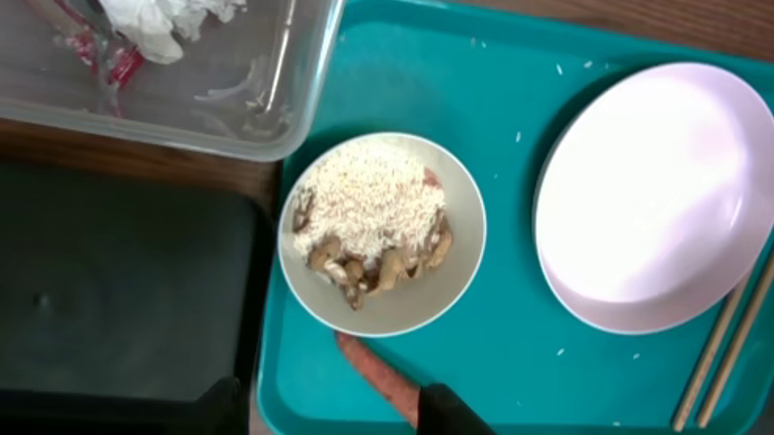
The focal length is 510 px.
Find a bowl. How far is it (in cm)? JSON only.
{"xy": [662, 188], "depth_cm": 35.7}
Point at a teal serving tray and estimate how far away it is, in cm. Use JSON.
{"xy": [477, 79], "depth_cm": 31.8}
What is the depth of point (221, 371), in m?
0.340
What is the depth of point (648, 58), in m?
0.326
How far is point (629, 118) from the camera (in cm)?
33.5
